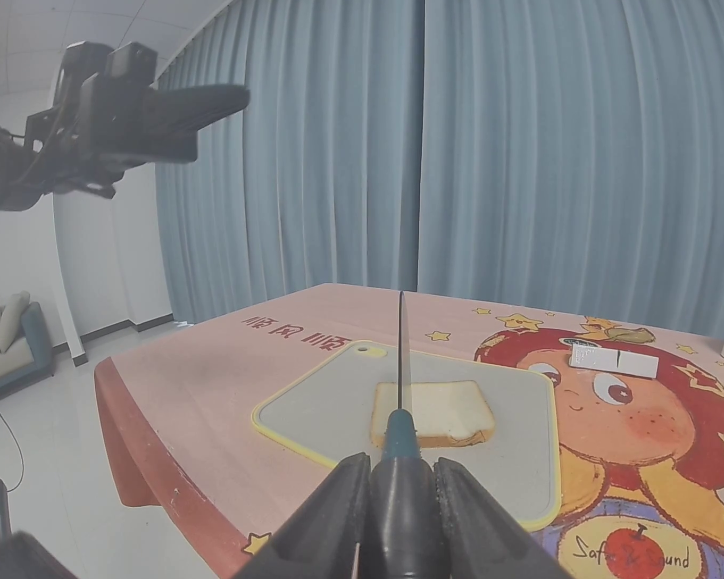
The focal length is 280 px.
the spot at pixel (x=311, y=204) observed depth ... 56.7 inches
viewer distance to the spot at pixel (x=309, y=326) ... 18.2 inches
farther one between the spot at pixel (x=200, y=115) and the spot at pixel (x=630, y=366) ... the spot at pixel (x=630, y=366)
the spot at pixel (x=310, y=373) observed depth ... 12.0 inches
